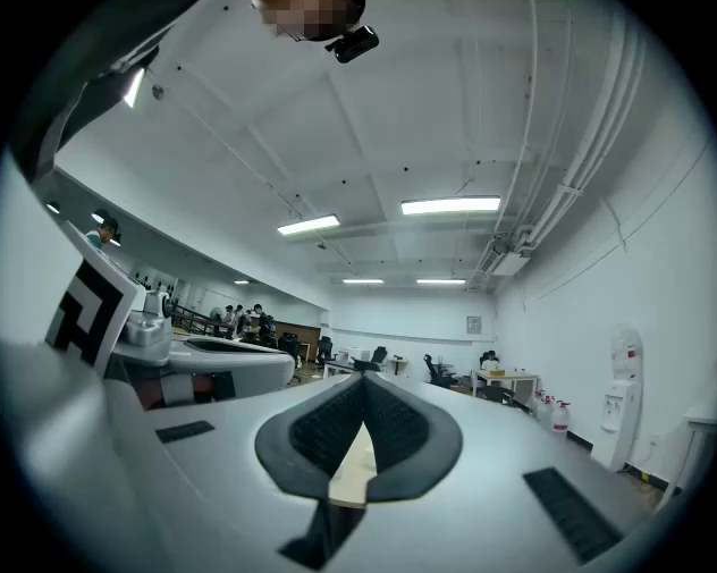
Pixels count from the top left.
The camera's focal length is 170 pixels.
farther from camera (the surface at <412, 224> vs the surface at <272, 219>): surface at <272, 219>
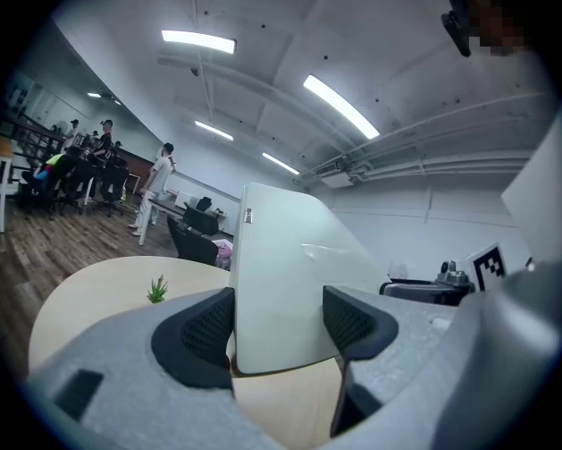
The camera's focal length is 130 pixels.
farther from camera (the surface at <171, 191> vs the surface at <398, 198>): surface at <171, 191>
